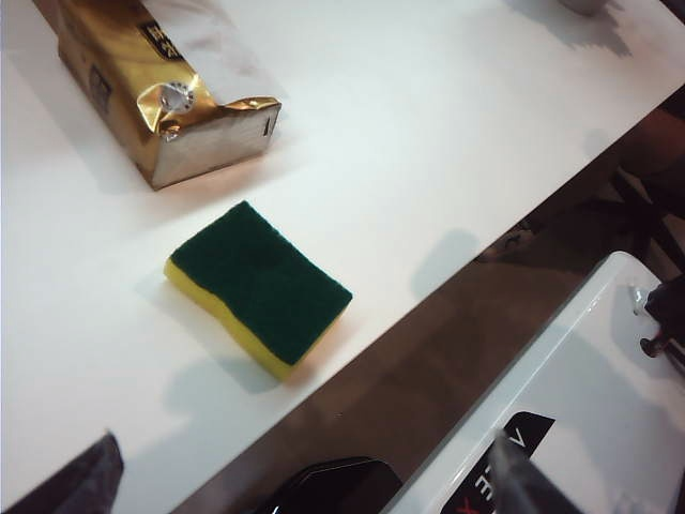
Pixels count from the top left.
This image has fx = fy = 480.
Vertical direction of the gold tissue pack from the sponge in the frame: up
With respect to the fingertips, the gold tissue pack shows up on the left side of the frame.
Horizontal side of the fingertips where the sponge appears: left
